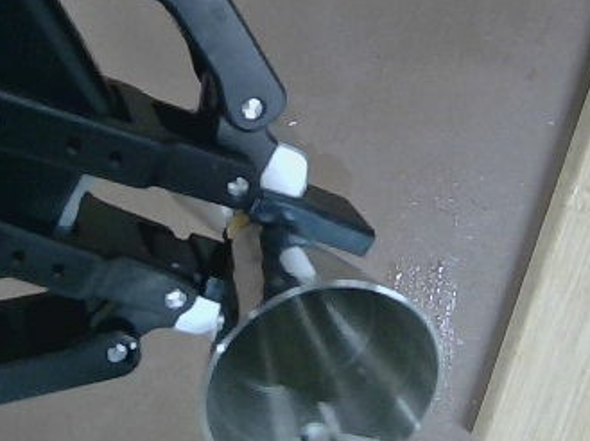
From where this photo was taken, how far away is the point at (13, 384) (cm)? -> 18.9
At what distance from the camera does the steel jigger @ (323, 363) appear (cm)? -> 19.3
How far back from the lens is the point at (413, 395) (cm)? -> 19.0
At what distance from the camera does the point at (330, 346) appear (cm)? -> 19.2
